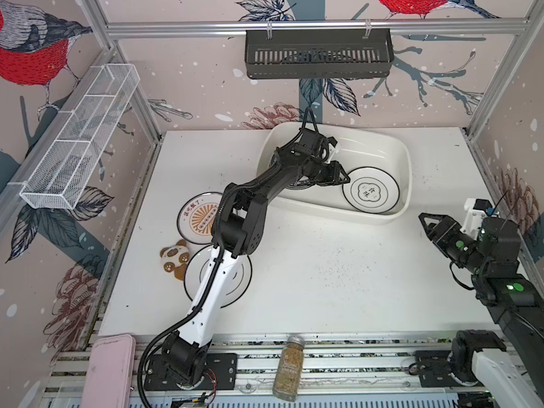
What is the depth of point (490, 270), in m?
0.599
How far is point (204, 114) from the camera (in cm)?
121.8
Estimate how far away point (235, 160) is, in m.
1.165
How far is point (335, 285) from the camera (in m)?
0.876
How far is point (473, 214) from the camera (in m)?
0.726
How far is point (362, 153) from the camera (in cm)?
115.8
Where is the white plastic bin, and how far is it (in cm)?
(355, 144), 114.8 cm
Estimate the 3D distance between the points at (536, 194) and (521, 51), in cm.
42.3
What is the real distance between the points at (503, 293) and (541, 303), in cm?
5.7
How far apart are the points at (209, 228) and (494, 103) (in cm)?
103.1
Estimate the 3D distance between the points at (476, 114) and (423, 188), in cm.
38.7
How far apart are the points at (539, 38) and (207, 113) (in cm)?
106.5
